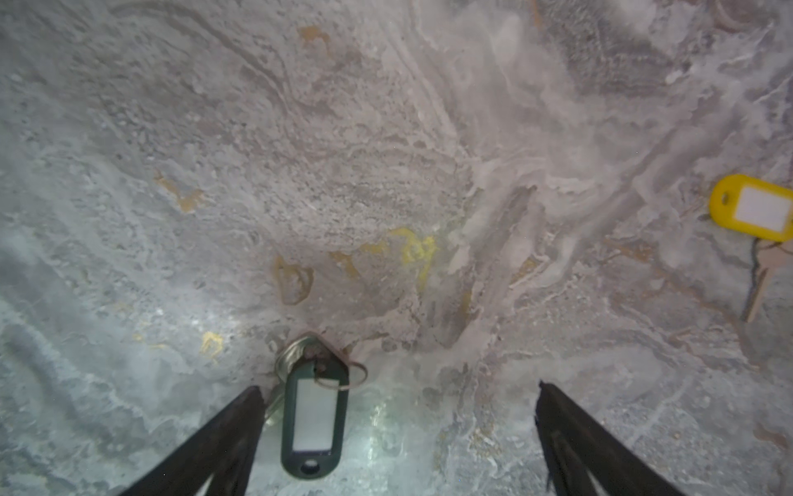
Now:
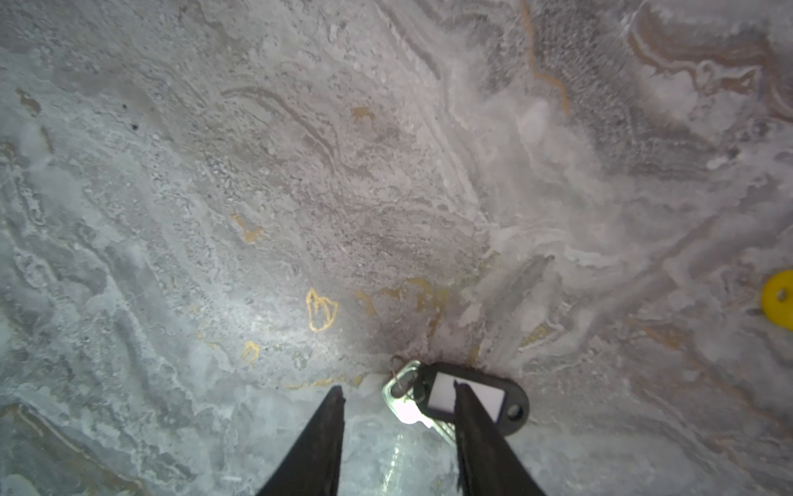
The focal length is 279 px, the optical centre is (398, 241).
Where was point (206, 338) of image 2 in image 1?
[149, 339]
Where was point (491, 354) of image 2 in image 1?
[483, 296]
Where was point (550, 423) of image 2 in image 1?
[543, 353]
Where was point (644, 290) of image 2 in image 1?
[618, 210]
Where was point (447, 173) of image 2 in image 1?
[421, 104]
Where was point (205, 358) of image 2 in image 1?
[151, 364]
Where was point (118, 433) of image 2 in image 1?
[44, 480]
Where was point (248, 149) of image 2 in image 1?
[165, 89]
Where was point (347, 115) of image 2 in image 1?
[294, 38]
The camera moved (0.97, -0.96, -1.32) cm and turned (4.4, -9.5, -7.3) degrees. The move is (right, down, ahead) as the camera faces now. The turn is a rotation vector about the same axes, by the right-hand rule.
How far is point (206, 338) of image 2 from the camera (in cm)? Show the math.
Match in image 1: (149, 339)
Lens distortion: small
Without the rotation = (149, 339) rotated by (-4.4, 9.5, 7.3) degrees = (207, 323)
Disparity in y = 323 - 338 = -15 px
Pixels from centre = 323 - 241 = 82 px
Depth = (focal length · move down - pixels from centre · move ahead) / disparity = (279 · (-0.96) - 82 · (-1.32)) / (-15) = (-267.84 - (-108.24)) / (-15) = -159.6 / (-15) = 10.6 cm
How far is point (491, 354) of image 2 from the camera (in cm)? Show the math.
Match in image 1: (483, 296)
Lens distortion: small
Without the rotation = (483, 296) rotated by (-4.4, 9.5, 7.3) degrees = (529, 338)
Disparity in x = 529 - 491 = 38 px
Pixels from centre = 529 - 398 = 131 px
Depth = (focal length · move right - pixels from centre · move ahead) / disparity = (279 · 0.97 - 131 · (-1.32)) / 38 = (270.63 - (-172.92)) / 38 = 443.55 / 38 = 11.7 cm
